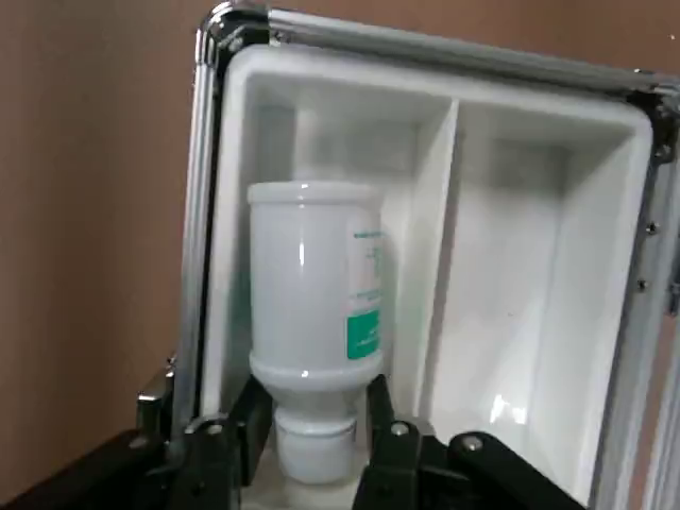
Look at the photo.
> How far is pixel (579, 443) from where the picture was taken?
0.149 metres
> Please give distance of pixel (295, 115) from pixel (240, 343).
0.084 metres
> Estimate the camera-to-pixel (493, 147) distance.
0.164 metres
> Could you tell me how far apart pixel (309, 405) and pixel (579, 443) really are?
0.103 metres
